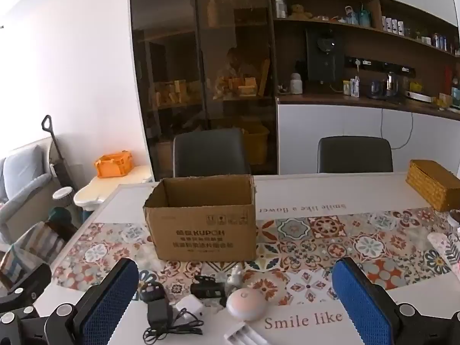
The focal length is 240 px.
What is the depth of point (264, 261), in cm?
52.1
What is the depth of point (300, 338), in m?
0.338
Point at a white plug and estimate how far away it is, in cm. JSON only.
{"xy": [190, 306], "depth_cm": 38.7}
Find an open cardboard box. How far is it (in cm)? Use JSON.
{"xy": [203, 220], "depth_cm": 46.5}
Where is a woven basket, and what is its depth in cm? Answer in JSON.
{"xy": [436, 184], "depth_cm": 58.8}
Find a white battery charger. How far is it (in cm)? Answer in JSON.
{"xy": [249, 343], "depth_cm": 34.1}
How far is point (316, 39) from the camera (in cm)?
129.7
